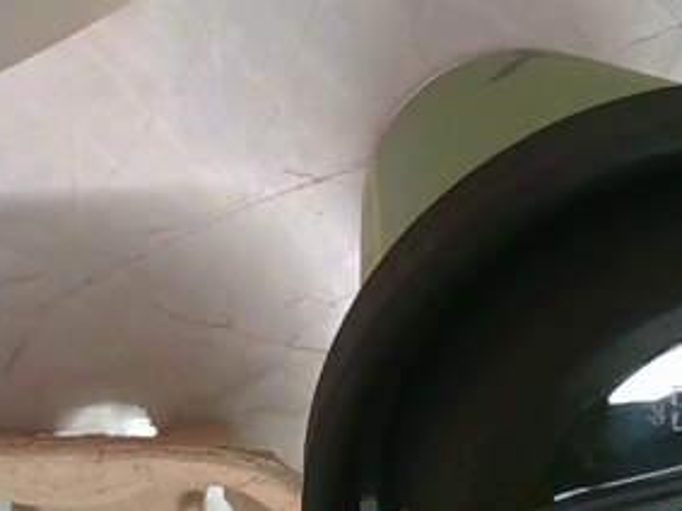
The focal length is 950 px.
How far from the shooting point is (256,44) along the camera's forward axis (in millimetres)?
196

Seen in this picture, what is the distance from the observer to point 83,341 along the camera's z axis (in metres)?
0.22

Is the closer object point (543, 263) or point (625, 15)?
point (543, 263)

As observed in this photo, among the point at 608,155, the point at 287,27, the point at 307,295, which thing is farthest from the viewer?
the point at 307,295

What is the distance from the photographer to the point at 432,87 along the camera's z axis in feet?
0.64

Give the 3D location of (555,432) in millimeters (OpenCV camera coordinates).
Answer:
(18, 15, 77)

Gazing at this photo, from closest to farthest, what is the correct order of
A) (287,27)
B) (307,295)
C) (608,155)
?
(608,155) < (287,27) < (307,295)

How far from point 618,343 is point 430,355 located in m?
0.02

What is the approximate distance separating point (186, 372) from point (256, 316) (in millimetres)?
21

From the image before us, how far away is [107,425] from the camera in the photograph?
22.6 cm

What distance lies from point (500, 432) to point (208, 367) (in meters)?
0.15

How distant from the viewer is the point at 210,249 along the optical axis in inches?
8.34

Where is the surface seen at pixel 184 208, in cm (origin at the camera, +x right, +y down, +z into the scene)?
(-3.3, -1.0, 20.8)

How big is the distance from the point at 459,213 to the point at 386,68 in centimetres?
11.9

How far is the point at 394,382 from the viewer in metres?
0.09

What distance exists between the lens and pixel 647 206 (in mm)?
84

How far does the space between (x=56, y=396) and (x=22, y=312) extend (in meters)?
0.02

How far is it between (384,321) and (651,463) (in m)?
0.03

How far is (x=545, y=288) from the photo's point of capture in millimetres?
83

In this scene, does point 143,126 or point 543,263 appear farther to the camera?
point 143,126

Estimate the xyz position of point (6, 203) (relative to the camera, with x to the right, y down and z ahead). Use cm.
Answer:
(-6.9, -1.1, 20.6)

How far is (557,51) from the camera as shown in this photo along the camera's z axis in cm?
19.9
